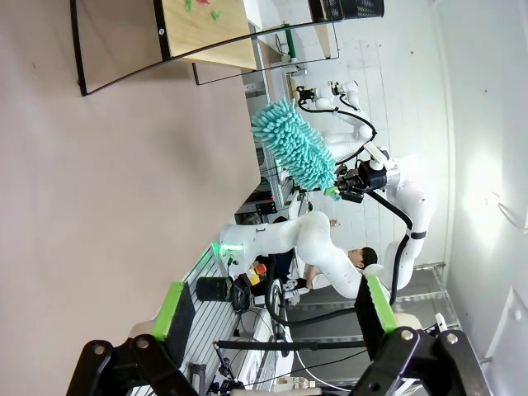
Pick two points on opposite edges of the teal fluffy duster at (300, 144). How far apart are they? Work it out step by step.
True size ~ 10.7 cm
Opposite edges: (278, 162), (317, 132)
Apparent size = sqrt((317 - 278)**2 + (162 - 132)**2) = 49 px
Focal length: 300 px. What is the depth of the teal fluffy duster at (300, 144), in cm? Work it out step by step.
Depth = focal length * true size / apparent size = 300 * 10.7 / 49 = 65.5 cm
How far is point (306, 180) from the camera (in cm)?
67.8
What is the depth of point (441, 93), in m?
2.764
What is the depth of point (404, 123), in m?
3.025
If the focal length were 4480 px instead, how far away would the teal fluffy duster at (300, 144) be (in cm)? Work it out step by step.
Depth = focal length * true size / apparent size = 4480 * 10.7 / 49 = 978.3 cm
